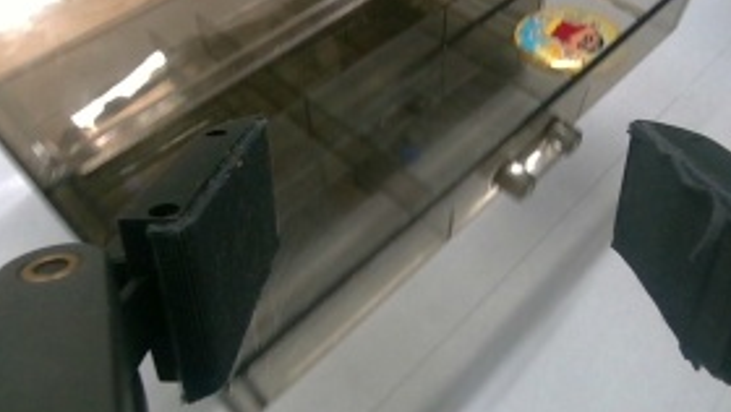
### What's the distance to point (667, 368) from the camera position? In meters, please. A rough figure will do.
About 0.21 m.

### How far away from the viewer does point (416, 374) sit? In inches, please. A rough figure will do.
About 9 in.

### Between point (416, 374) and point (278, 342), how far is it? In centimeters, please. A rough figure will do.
About 10 cm.

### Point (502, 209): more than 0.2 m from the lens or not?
Yes.

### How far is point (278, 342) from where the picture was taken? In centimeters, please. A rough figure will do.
About 13 cm.

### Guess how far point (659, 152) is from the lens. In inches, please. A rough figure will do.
About 4 in.

